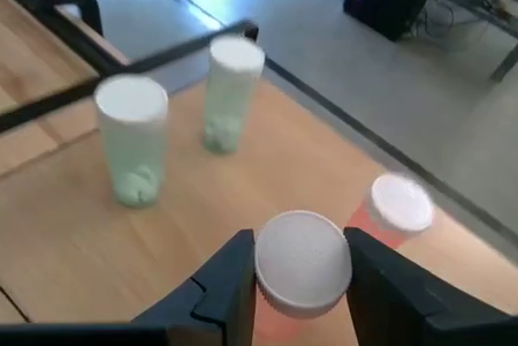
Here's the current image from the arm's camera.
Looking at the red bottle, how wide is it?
Approximately 2.3cm
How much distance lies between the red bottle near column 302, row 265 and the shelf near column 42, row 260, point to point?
Approximately 12.5cm
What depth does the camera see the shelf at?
Approximately 15.7cm
